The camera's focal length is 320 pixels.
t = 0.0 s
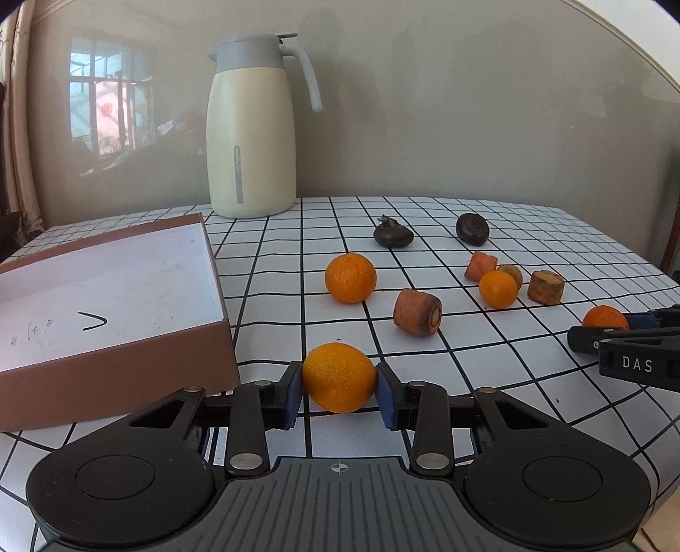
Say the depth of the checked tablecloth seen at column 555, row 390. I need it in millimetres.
161
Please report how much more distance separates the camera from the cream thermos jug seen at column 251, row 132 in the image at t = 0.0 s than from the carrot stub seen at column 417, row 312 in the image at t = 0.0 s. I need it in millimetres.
172
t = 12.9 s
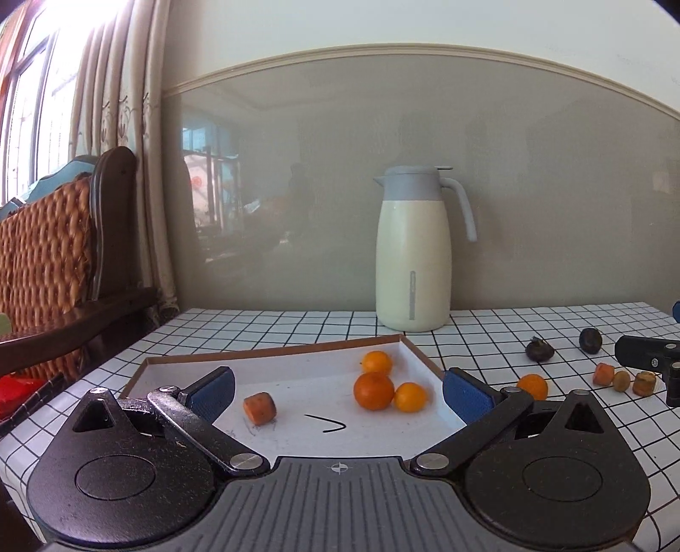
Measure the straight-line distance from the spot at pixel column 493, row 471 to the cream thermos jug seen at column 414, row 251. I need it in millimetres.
457
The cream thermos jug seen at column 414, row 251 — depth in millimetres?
490
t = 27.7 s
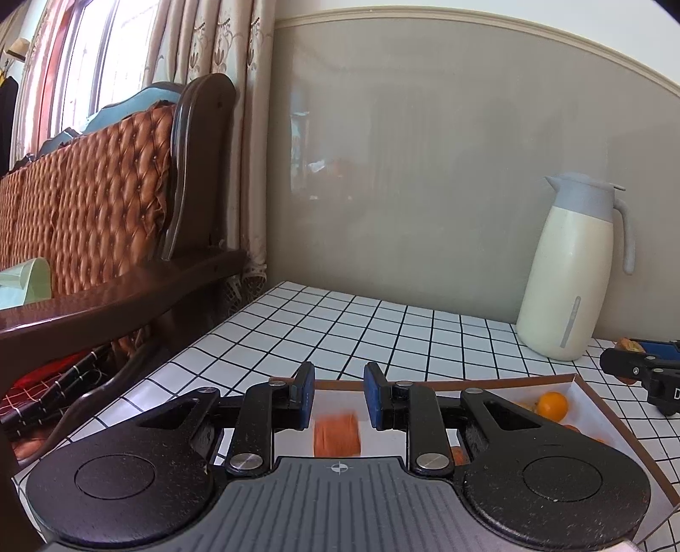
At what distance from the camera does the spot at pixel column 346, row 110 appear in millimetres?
513
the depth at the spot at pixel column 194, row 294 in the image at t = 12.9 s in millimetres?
727
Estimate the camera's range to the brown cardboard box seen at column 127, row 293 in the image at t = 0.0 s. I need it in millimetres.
247
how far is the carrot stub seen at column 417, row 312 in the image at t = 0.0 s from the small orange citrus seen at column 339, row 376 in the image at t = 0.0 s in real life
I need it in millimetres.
89
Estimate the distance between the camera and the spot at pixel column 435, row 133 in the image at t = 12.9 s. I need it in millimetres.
563
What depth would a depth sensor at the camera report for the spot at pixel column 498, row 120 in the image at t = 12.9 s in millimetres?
532
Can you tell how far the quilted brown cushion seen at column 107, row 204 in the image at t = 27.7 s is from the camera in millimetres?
483
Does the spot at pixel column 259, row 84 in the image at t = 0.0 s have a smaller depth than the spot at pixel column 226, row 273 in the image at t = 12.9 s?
yes
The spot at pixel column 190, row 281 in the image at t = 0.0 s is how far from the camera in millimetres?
269
